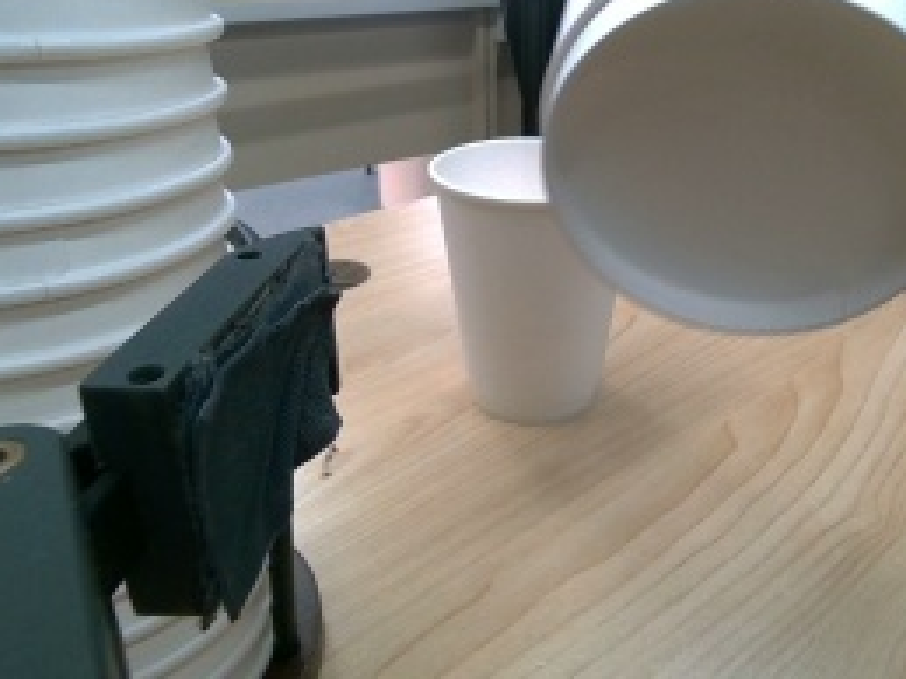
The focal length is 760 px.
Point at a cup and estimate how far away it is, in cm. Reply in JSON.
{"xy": [536, 302], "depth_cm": 30.6}
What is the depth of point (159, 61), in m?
0.141
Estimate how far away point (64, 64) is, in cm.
12.6
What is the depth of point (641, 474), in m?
0.307
